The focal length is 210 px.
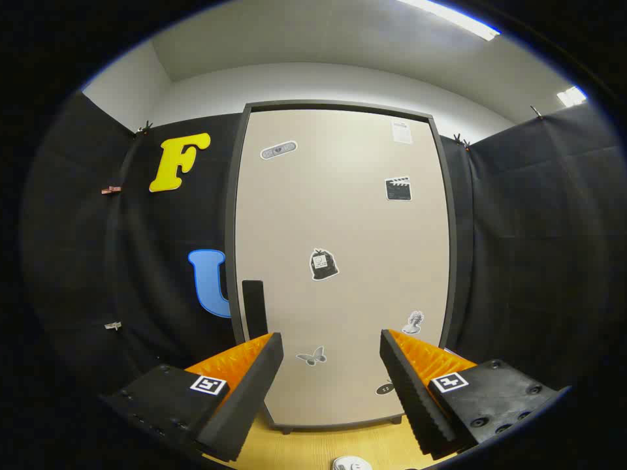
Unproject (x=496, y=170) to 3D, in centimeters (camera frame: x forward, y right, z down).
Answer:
(71.8, 88.4, -38.7)

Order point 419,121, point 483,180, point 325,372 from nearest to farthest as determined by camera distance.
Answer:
point 325,372 < point 419,121 < point 483,180

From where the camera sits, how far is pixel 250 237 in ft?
1.025

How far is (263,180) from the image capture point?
0.321 m

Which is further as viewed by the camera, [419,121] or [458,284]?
[458,284]

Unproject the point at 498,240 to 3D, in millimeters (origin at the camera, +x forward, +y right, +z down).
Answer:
(714, 848, 18)

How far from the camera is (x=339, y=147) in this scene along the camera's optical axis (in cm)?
33.5

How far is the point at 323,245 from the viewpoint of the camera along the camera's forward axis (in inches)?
12.51

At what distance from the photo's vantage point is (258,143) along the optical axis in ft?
1.075

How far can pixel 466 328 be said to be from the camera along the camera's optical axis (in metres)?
0.792

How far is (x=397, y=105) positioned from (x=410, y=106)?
4.15 inches

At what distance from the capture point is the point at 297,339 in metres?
0.305

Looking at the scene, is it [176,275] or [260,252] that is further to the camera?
[176,275]

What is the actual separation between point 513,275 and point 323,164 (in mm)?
946

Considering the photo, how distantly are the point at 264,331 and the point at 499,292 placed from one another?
39.27 inches

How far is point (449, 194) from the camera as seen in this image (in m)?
0.334

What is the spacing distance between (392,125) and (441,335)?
19.03 inches

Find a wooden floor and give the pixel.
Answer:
[326,447]
